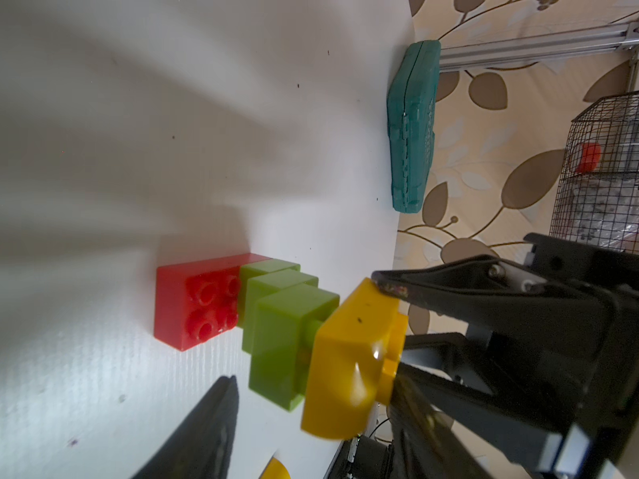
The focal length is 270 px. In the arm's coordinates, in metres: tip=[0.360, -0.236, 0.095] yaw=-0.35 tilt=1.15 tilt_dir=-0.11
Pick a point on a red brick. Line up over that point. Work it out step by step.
Red brick: pixel (198, 307)
Spot straight below the gripper: (195, 345)
Gap right in the picture ≈ 0.004 m
Gap up in the picture ≈ 0.014 m
Picture right, in the arm's axes = (cos(yaw), sin(yaw)) = (cos(-0.35), sin(-0.35)) = (0.939, -0.343)
Picture up, in the arm's axes = (-sin(yaw), cos(yaw)) = (0.343, 0.939)
Move = gap right × picture right + gap up × picture up = 0.004 × (0.939, -0.343) + 0.014 × (0.343, 0.939) = (0.009, 0.012) m
Goal = tip + move = (0.360, -0.236) + (0.009, 0.012) = (0.369, -0.224) m
Length of the move = √(0.009² + 0.012²) = 0.015 m
Lined up to begin with (within 0.02 m)? 0.015 < 0.02, so yes
